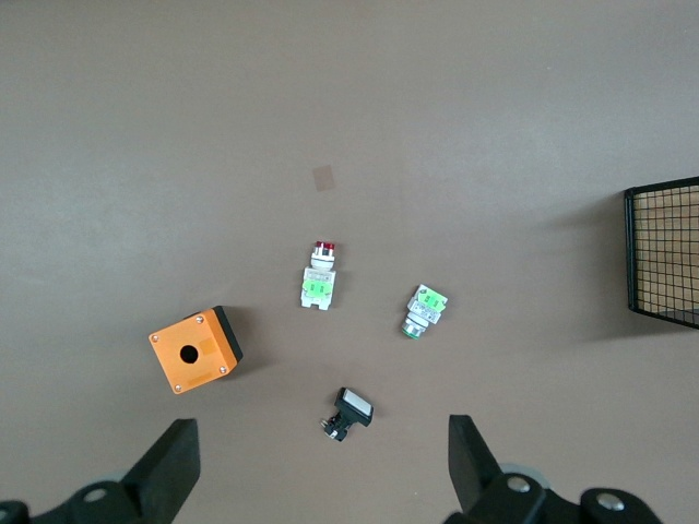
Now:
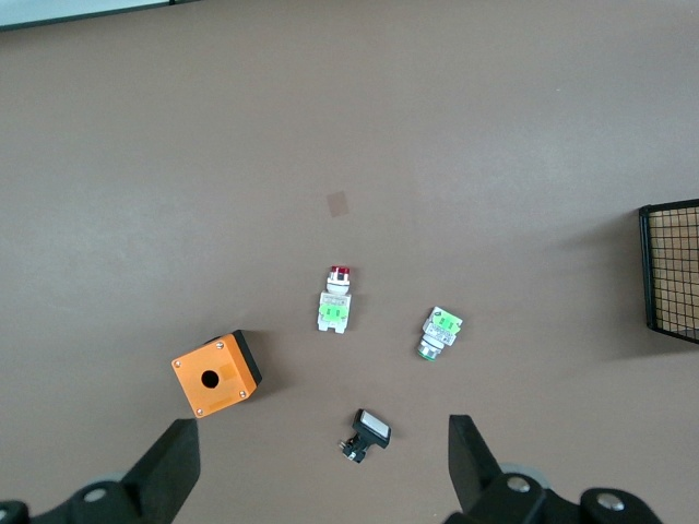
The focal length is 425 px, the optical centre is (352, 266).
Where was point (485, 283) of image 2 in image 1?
[471, 262]
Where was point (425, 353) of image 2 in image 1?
[409, 331]
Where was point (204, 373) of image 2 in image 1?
[183, 348]
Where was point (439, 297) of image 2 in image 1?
[425, 275]
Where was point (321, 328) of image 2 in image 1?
[304, 304]
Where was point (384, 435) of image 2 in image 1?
[367, 413]
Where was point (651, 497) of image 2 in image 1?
[625, 474]
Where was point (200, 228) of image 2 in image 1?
[180, 200]
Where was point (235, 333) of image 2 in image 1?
[216, 308]
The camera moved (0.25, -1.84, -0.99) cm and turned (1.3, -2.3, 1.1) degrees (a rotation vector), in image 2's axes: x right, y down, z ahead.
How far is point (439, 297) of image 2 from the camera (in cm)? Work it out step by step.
Same point in image 1: (425, 275)
Lens distortion: small
With the camera's turn undone = (425, 275) rotated by (-1.3, 2.3, -1.1) degrees = (443, 283)
Shift in y = 283 - 297 = -14 px
Pixels from centre = 283 - 266 = 17 px
Depth = (focal length * move down - pixels from centre * move ahead) / shift = (425 * (-1.84) - 17 * (-0.99)) / (-14) = (-782 - (-16.83)) / (-14) = -765.17 / (-14) = 54.7 cm
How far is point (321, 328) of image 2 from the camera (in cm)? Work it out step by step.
Same point in image 1: (304, 304)
Lens distortion: small
With the camera's turn undone = (304, 304) rotated by (-1.3, 2.3, -1.1) degrees = (322, 314)
Shift in y = 314 - 328 = -14 px
Pixels from centre = 314 - 266 = 48 px
Depth = (focal length * move down - pixels from centre * move ahead) / shift = (425 * (-1.84) - 48 * (-0.99)) / (-14) = (-782 - (-47.52)) / (-14) = -734.48 / (-14) = 52.5 cm
